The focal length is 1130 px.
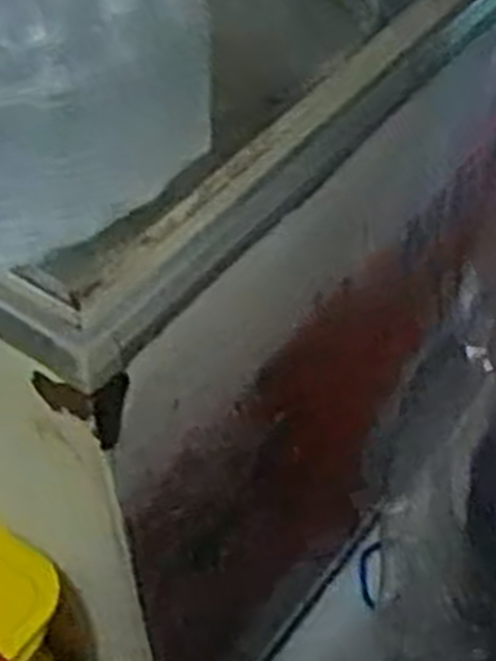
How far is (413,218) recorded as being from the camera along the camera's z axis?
1210 millimetres

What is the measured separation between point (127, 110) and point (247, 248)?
0.494ft

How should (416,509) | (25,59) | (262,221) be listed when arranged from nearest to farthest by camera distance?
(25,59) → (262,221) → (416,509)

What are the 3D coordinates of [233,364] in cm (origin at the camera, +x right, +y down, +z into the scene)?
(-1.3, 3.0, 102.4)

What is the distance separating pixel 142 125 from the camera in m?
0.874

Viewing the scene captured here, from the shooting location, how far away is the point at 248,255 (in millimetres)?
936

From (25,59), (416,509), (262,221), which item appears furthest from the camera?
(416,509)

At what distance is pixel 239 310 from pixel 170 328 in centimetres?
9.9

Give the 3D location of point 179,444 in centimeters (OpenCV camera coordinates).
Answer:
(-6.0, 10.1, 101.7)

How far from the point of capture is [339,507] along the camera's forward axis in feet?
5.173

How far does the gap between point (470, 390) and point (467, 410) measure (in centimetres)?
3.1

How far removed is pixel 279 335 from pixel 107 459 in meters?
0.219

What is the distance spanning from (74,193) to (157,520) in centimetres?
33.6

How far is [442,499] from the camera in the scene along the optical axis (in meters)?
1.494

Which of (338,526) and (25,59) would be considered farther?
(338,526)

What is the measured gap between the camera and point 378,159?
1.204m

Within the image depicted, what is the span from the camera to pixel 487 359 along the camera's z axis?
1.324 m

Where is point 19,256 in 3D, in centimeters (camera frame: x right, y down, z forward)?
(-18.1, -5.9, 91.7)

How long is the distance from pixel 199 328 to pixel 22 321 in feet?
0.496

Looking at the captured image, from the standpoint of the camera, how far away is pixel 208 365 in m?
0.990

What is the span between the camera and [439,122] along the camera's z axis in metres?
1.170

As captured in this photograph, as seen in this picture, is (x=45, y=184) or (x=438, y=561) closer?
(x=45, y=184)
